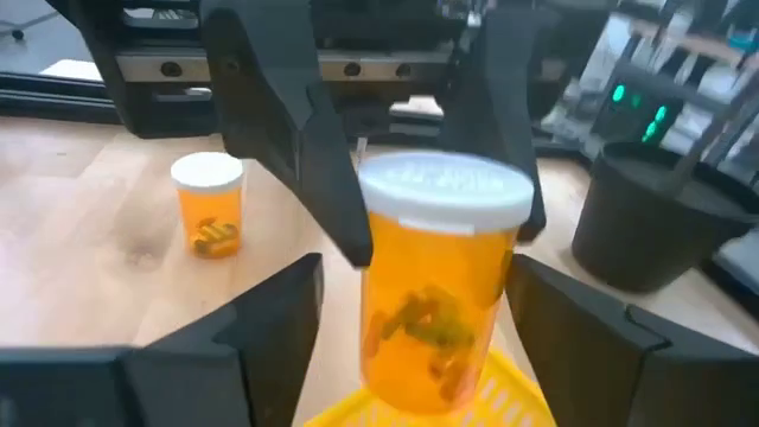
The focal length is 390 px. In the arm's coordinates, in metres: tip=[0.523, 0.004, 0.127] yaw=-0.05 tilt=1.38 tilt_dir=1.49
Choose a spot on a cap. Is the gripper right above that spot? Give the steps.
Cap: pixel (446, 192)
Where the gripper would land: (415, 277)
Gap right in the image: about 0.001 m
Gap up in the image: about -0.004 m
Image right, in the arm's axes = (cos(yaw), sin(yaw)) = (cos(-0.05), sin(-0.05)) = (0.999, -0.050)
Image up, in the arm's axes = (-sin(yaw), cos(yaw)) = (0.050, 0.999)
Move = gap right * image right + gap up * image up = 0.001 * (0.999, -0.050) + (-0.004) * (0.050, 0.999) = (0.001, -0.004) m
New position = tip + move = (0.523, 0.004) + (0.001, -0.004) = (0.524, 0.000) m
Distance to move = sqrt(0.001^2 + (-0.004)^2) = 0.004 m
Lined up (within 0.02 m)? 0.004 < 0.02, so yes
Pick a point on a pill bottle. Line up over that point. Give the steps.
Pill bottle: pixel (438, 298)
Where the gripper would land: (415, 277)
Gap right in the image: about 0.004 m
Gap up in the image: about -0.013 m
Image right, in the arm's axes = (cos(yaw), sin(yaw)) = (cos(-0.05), sin(-0.05)) = (0.999, -0.050)
Image up, in the arm's axes = (-sin(yaw), cos(yaw)) = (0.050, 0.999)
Move = gap right * image right + gap up * image up = 0.004 * (0.999, -0.050) + (-0.013) * (0.050, 0.999) = (0.003, -0.013) m
New position = tip + move = (0.523, 0.004) + (0.003, -0.013) = (0.526, -0.009) m
Distance to move = sqrt(0.003^2 + (-0.013)^2) = 0.013 m
Lined up before the move (within 0.02 m)? 0.013 < 0.02, so yes
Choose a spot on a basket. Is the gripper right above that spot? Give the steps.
Basket: pixel (498, 397)
Where the gripper would land: (415, 277)
Gap right in the image: about 0.065 m
Gap up in the image: about 0.029 m (as if seen from straight overhead; perspective puts the point's pixel below the landing spot)
Image right, in the arm's axes = (cos(yaw), sin(yaw)) = (cos(-0.05), sin(-0.05)) = (0.999, -0.050)
Image up, in the arm's axes = (-sin(yaw), cos(yaw)) = (0.050, 0.999)
Move = gap right * image right + gap up * image up = 0.065 * (0.999, -0.050) + 0.029 * (0.050, 0.999) = (0.066, 0.026) m
New position = tip + move = (0.523, 0.004) + (0.066, 0.026) = (0.589, 0.030) m
Distance to move = sqrt(0.066^2 + 0.026^2) = 0.071 m
Lined up (within 0.02 m)? 0.071 >= 0.02, so no
